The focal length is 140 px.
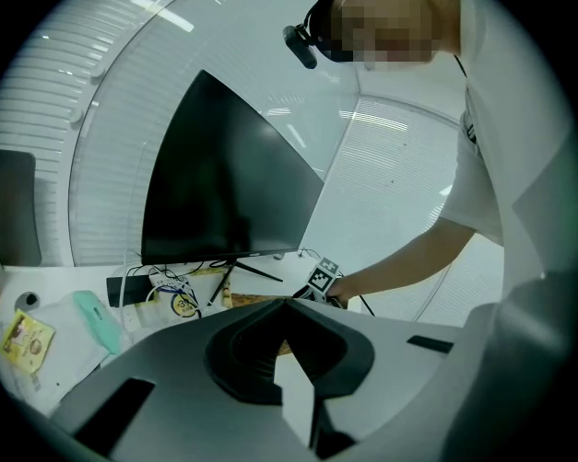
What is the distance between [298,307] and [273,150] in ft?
1.118

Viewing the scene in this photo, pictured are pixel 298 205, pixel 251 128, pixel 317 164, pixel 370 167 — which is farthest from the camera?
pixel 370 167

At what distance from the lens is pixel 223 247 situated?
0.325 meters

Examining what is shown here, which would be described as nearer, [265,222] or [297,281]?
[265,222]

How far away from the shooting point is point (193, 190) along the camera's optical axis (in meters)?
0.217

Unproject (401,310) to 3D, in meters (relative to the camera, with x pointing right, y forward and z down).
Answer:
(0.833, 0.788, 0.588)

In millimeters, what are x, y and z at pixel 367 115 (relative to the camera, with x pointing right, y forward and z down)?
(686, 911, -1002)

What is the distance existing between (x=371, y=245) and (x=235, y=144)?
1.018 m

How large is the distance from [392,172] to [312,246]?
84.7 cm

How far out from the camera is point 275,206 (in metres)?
0.417

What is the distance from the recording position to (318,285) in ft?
1.210

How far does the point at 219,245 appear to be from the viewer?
0.315m

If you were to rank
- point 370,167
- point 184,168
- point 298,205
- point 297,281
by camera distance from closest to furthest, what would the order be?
point 184,168, point 298,205, point 297,281, point 370,167

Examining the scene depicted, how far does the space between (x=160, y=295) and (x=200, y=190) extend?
24.2cm

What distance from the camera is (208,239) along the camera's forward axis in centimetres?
28.5

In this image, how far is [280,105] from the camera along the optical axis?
1.353 feet

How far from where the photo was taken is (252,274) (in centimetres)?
51.0

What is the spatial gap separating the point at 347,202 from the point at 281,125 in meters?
0.746

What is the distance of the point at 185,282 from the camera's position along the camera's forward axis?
0.976ft

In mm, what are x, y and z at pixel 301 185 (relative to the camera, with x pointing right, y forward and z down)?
(46, 481, -163)

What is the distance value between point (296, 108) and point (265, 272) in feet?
2.339

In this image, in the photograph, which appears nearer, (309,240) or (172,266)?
(172,266)

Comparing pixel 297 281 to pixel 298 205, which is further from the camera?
pixel 297 281
